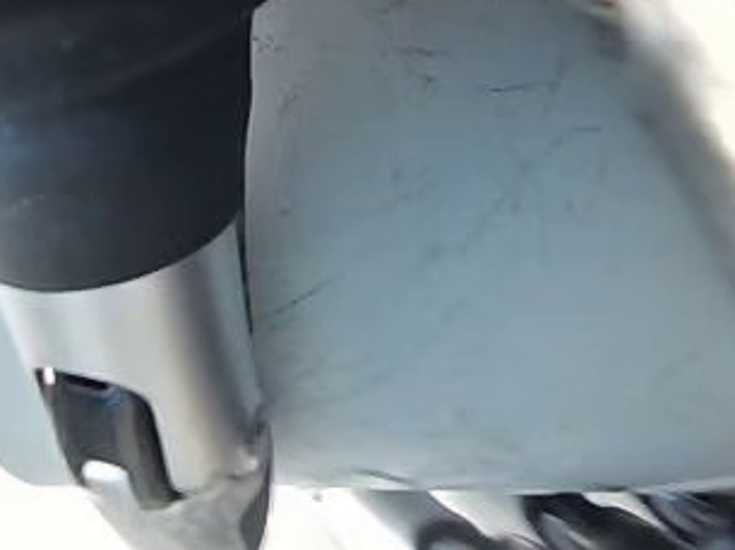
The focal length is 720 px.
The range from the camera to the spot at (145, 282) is 2.4 inches.
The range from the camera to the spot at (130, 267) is 2.4 inches.
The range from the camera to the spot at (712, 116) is 2.8 inches.
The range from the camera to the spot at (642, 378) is 3.6 inches.
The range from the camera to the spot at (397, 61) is 3.2 inches.
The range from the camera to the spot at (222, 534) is 3.3 inches.
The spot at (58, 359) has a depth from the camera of 2.5 inches.
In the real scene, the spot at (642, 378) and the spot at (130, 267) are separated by 2.4 inches, point to point.
